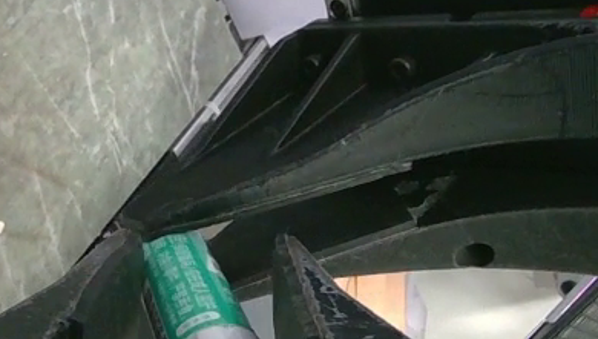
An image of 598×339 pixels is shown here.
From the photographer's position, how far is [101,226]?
1.930 feet

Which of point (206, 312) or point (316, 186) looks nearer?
point (206, 312)

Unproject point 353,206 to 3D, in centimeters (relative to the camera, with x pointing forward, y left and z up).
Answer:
(17.4, -1.4, -1.0)

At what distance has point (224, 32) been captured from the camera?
0.818m

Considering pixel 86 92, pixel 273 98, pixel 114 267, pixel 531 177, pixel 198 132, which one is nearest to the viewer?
pixel 114 267

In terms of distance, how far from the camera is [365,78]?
0.612 feet

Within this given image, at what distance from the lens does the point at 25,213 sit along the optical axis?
0.517 m

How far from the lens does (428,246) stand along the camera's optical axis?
167 millimetres

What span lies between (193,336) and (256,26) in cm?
79.9

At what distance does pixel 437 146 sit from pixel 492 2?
1.85 inches

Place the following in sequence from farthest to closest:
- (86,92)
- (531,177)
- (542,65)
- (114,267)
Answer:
(86,92) > (531,177) > (542,65) > (114,267)

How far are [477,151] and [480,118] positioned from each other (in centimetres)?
2.5

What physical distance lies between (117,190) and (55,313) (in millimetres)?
539

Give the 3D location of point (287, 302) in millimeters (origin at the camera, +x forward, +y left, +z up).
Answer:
(106, 2, -21)

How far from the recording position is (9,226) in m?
0.501

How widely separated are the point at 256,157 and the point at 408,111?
0.127 ft

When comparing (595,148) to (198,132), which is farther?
(198,132)

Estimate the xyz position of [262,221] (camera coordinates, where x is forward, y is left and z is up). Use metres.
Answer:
(0.178, 0.010, -0.014)

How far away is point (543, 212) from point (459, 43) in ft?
0.148

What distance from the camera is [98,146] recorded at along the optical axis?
600 millimetres

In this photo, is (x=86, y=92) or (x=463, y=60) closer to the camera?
(x=463, y=60)

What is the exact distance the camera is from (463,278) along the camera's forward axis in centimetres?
123.2

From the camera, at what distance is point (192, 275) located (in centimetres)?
13.2
